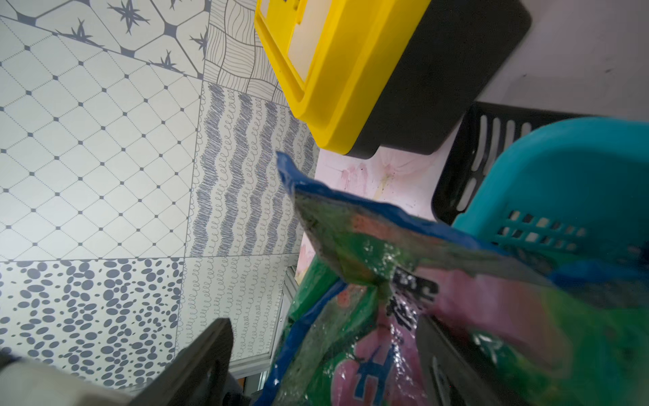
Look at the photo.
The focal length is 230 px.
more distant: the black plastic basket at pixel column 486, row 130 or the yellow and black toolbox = black plastic basket
